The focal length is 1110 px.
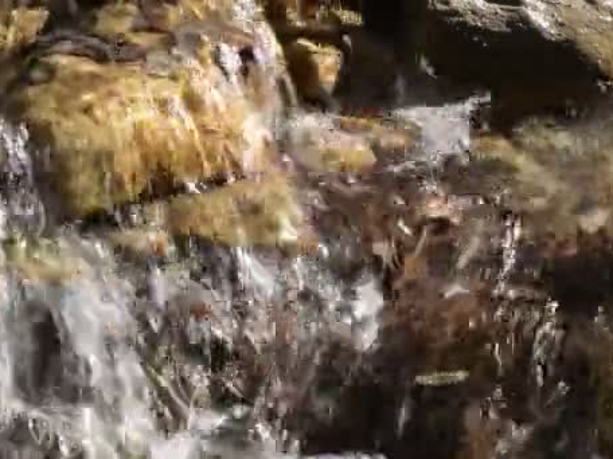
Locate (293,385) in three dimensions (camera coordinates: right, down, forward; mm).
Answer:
(-52, 635, 4519)

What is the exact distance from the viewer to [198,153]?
504 cm

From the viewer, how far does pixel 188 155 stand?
5011mm

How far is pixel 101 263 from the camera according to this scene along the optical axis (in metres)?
4.59

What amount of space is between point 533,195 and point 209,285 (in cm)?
163

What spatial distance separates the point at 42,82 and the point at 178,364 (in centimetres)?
150

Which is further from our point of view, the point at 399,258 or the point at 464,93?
the point at 464,93

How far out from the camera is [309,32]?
6.39 m

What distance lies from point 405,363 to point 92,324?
1.27m

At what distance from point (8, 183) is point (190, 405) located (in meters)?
1.25

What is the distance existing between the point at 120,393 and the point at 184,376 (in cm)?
27

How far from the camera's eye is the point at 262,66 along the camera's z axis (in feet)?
19.2

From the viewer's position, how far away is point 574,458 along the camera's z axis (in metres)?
4.37

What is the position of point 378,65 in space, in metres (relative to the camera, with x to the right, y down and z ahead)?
(0.41, -0.95, 6.42)

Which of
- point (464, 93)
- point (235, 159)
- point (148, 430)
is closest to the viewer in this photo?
point (148, 430)

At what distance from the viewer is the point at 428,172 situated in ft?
18.1

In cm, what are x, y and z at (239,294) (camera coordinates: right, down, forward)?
(-28, 27, 465)

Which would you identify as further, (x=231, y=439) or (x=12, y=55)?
(x=12, y=55)

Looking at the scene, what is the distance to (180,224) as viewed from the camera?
187 inches

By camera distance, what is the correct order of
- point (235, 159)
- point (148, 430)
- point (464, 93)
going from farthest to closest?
point (464, 93) → point (235, 159) → point (148, 430)

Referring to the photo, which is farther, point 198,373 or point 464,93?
point 464,93

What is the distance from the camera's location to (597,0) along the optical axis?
21.5ft

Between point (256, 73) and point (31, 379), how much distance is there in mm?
2205
